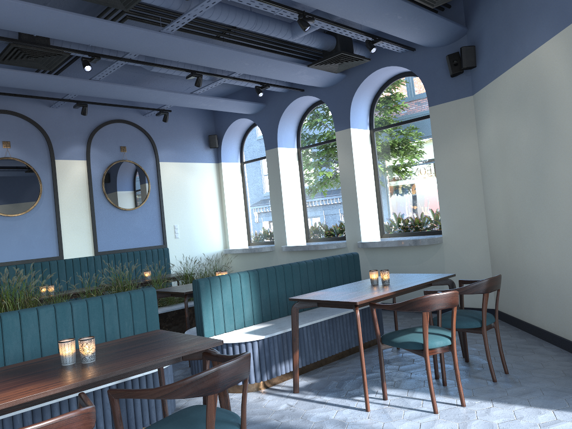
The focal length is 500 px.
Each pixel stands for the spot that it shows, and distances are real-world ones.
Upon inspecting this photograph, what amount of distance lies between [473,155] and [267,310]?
3.23 metres

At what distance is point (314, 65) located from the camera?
6.61m

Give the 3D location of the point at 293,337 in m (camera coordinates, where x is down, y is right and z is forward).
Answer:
(0.98, 0.06, 3.95)

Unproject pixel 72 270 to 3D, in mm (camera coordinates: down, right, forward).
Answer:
(847, -3257, 7550)

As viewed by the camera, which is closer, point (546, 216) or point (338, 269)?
point (546, 216)

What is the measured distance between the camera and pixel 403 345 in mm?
3417

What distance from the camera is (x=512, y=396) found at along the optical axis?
136 inches

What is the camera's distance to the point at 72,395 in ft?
9.80

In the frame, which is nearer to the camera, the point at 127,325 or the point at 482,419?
the point at 482,419

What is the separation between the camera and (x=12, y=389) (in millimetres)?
2111

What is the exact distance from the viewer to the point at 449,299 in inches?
131

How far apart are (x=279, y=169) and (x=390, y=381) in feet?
16.5

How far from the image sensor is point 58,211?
7.53m

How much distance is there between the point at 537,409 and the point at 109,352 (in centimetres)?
267

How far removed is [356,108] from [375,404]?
4.87 m

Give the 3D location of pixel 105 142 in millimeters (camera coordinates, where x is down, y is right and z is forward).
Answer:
(-1184, -2971, 8169)

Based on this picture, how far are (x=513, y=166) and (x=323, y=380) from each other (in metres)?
2.91

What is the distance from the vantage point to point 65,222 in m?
7.61

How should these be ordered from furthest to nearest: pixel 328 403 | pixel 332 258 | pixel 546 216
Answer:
pixel 332 258 > pixel 546 216 > pixel 328 403

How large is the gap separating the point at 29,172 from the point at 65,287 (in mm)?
1789

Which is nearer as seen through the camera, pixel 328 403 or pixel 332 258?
pixel 328 403

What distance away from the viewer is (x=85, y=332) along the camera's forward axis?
349cm

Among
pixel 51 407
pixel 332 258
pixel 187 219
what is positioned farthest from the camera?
pixel 187 219
